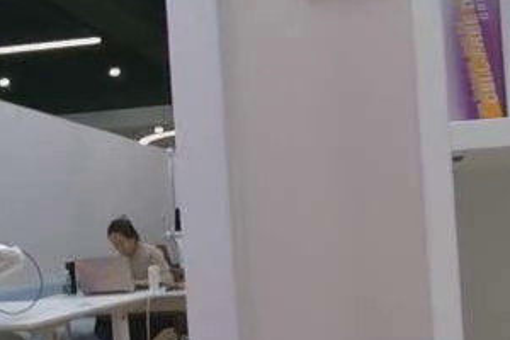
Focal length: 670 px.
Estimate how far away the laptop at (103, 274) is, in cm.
423.5
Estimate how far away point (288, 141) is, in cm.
67.2
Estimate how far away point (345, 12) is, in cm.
66.1
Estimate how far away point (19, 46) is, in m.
6.393
